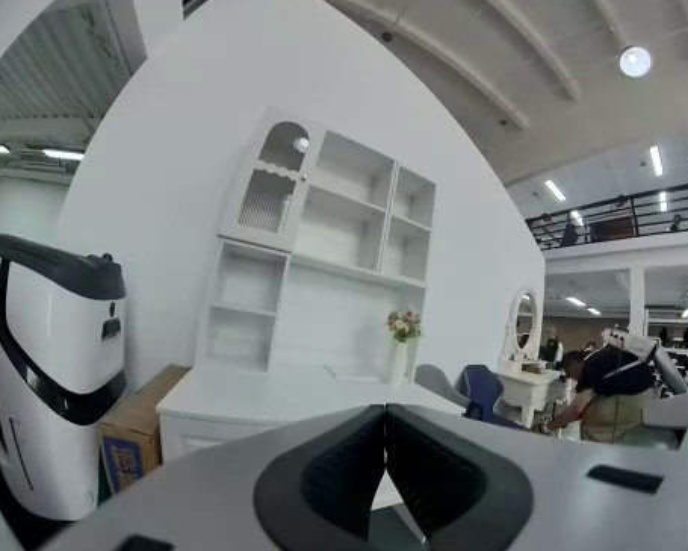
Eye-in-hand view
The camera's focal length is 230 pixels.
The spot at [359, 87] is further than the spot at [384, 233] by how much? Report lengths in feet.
About 1.0 feet.
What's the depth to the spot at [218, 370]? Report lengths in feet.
About 2.6 feet.
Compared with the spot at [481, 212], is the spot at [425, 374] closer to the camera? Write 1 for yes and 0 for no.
1
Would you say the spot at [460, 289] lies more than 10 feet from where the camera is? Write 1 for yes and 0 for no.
0
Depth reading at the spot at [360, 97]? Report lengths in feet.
About 4.6 feet.
